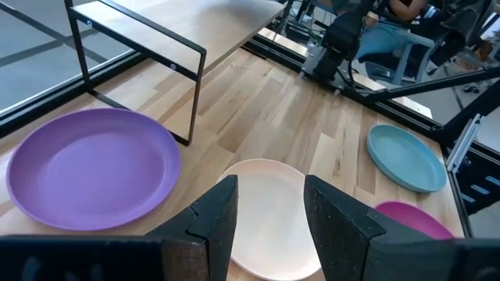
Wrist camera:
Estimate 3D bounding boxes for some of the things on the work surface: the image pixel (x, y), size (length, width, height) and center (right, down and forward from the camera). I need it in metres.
1. purple plate: [100, 168], [0.190, 0.181, 0.025], [-0.199, 0.031, 0.346] m

